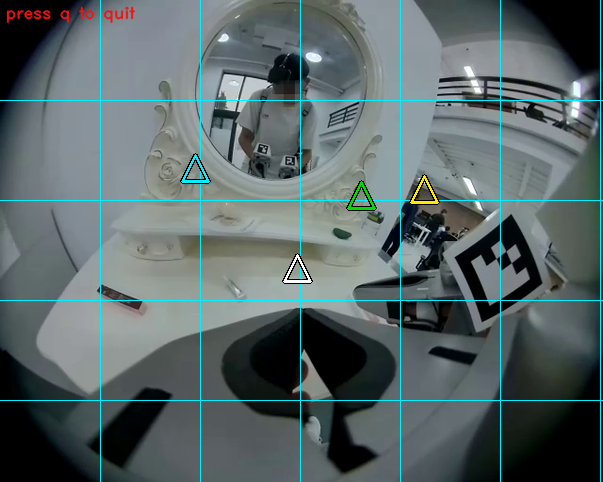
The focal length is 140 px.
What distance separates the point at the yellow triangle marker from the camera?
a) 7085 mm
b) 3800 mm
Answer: b
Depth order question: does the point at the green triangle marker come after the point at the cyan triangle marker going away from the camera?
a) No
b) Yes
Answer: b
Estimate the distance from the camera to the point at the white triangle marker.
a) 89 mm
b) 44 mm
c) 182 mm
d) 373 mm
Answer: d
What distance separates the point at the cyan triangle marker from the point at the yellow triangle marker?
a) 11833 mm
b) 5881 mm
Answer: b
